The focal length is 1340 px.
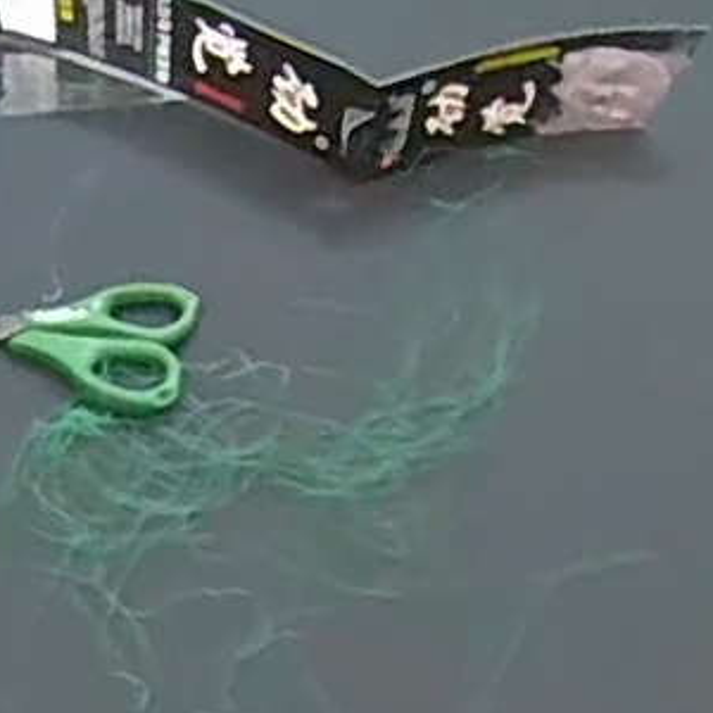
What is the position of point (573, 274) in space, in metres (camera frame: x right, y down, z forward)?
(0.082, -0.030, 0.528)

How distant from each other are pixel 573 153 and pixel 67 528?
29.9 cm

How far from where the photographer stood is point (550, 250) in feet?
1.762

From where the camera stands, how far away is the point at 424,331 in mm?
498

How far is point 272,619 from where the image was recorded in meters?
0.391

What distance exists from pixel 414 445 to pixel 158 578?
0.328 feet

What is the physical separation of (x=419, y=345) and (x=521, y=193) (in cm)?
10.6

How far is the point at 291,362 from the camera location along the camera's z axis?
475 millimetres

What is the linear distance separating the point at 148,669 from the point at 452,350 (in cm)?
17.3

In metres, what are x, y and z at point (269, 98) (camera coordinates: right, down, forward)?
(-0.036, -0.105, 0.565)

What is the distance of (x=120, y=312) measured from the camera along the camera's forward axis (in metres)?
0.481

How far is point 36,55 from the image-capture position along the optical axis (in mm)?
611

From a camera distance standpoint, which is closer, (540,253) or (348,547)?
(348,547)

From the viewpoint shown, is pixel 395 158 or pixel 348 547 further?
pixel 395 158

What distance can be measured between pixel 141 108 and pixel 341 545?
255 mm

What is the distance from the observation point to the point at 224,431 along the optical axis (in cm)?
44.3

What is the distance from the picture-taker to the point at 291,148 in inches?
22.62

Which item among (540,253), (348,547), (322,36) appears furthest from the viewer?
(322,36)

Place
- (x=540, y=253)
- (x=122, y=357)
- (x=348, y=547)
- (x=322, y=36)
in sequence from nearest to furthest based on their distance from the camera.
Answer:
(x=348, y=547), (x=122, y=357), (x=540, y=253), (x=322, y=36)

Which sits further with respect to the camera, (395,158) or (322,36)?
(322,36)

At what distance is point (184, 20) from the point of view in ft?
1.864

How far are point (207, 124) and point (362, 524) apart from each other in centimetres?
22.9

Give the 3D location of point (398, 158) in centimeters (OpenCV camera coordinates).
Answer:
(1.6, -8.0, 56.1)
